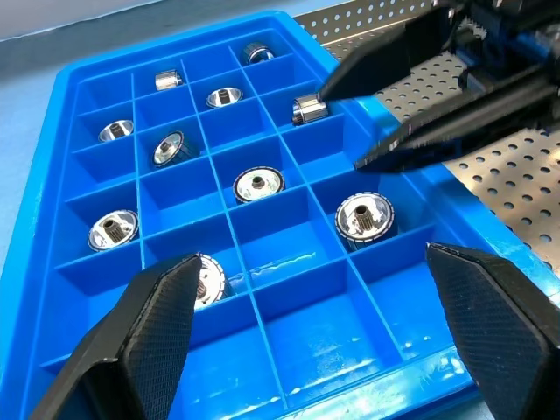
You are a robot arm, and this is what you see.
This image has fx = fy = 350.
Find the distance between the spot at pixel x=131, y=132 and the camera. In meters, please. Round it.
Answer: 0.28 meters.
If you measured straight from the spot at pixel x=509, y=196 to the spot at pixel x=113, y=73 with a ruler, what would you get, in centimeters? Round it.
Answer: 36 centimeters.
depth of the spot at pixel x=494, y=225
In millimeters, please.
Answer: 149 millimeters.
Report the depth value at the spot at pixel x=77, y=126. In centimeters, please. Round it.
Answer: 27 centimeters.
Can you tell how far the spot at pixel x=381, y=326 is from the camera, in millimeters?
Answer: 162 millimeters.
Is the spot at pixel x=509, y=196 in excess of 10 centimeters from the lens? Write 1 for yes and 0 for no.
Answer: 1
